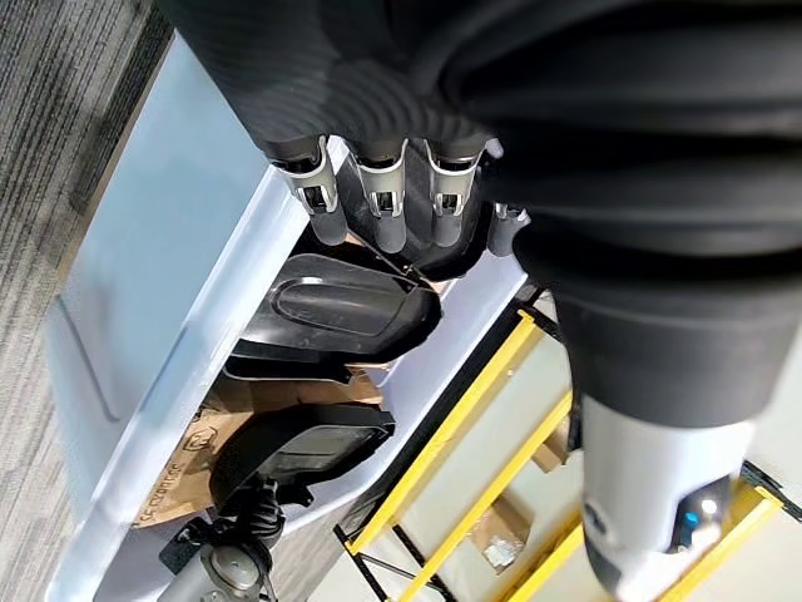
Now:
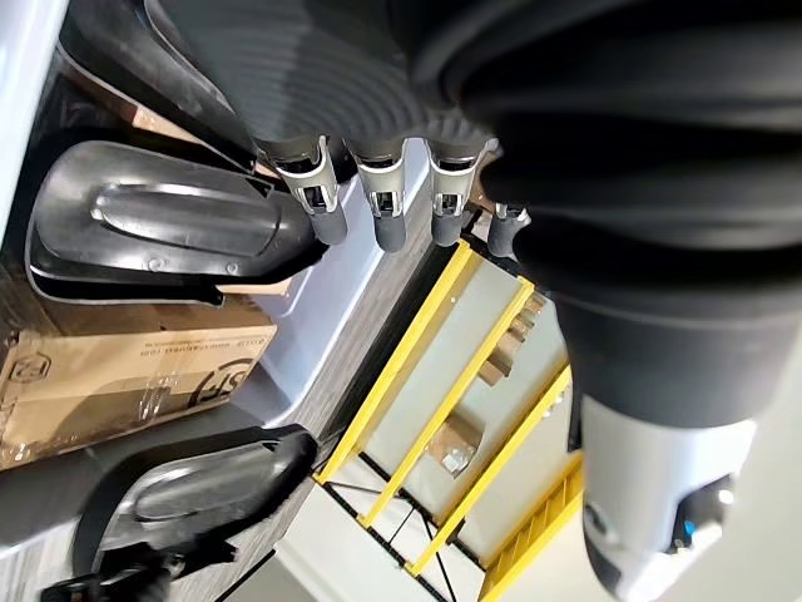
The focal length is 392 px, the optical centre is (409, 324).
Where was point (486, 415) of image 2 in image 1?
[537, 505]
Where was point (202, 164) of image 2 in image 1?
[362, 265]
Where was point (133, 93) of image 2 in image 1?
hidden
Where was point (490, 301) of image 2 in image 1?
[550, 379]
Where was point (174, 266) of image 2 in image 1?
[316, 344]
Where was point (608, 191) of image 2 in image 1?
on the gripper
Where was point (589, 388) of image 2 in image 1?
on the gripper
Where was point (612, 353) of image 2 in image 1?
on the gripper
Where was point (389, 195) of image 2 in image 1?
on the gripper
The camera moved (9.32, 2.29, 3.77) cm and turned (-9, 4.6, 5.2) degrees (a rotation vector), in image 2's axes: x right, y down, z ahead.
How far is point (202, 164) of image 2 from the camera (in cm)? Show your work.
Match in image 1: (362, 265)
Lens distortion: small
Corrected for the turn = (362, 265) rotated by (9, -4.6, -5.2) degrees = (319, 205)
Parallax in x = 319 - 202 = 117 px
Pixels from centre = 319 - 409 = -90 px
Depth = (focal length * move right - pixels from centre * move ahead) / parallax = (392 * 9.32 - (-90) * 3.77) / 117 = (3653.44 - (-339.3)) / 117 = 3992.74 / 117 = 34.1 cm
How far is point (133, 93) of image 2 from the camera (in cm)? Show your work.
Match in image 1: hidden, so can't triangulate
Depth: about 29.0 cm
